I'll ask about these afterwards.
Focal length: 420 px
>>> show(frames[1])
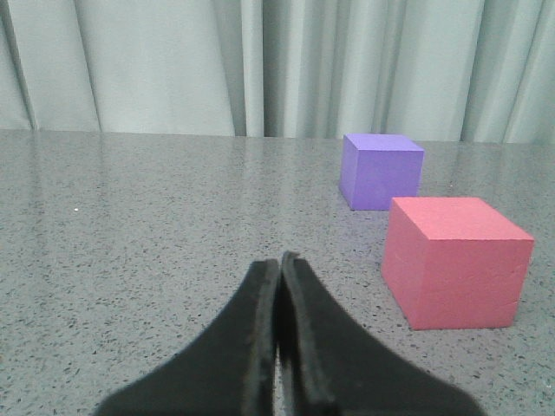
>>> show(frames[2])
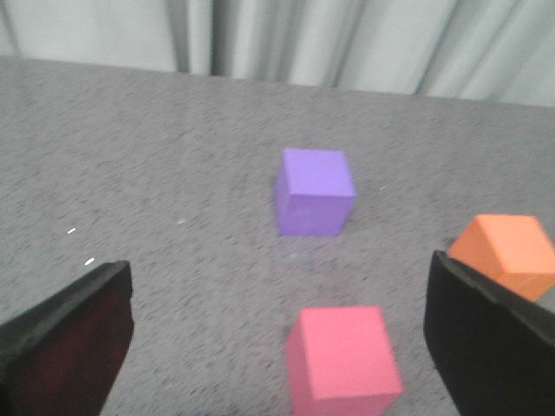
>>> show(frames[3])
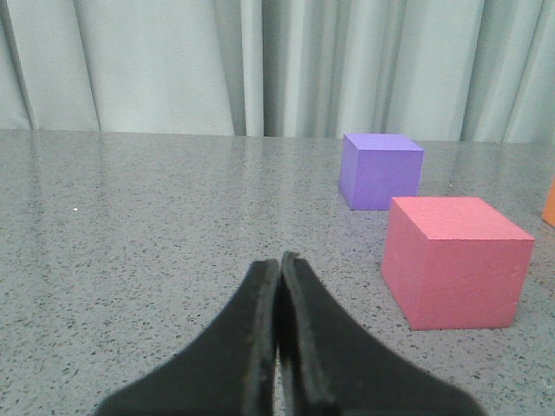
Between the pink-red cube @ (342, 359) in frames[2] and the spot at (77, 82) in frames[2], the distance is 45.3 centimetres.
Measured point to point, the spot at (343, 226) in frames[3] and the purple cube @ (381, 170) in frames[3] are 6.6 centimetres apart.
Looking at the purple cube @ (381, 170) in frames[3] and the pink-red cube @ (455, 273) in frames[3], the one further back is the purple cube.
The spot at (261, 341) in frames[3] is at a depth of 7.6 centimetres.
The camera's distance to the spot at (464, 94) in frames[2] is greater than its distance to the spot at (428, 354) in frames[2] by 30.3 centimetres.
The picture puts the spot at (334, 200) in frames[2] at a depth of 38.4 centimetres.
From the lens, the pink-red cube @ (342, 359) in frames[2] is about 27.8 centimetres away.
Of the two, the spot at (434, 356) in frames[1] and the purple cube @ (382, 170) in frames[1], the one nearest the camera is the spot at (434, 356) in frames[1].
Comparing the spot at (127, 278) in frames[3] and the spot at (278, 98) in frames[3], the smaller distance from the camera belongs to the spot at (127, 278) in frames[3].
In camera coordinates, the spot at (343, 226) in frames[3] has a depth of 36.8 centimetres.
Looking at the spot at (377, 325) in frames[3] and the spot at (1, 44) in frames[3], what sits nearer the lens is the spot at (377, 325) in frames[3].
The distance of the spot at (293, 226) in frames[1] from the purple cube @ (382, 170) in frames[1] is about 10.0 centimetres.
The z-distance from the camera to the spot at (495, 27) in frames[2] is 57.8 centimetres.
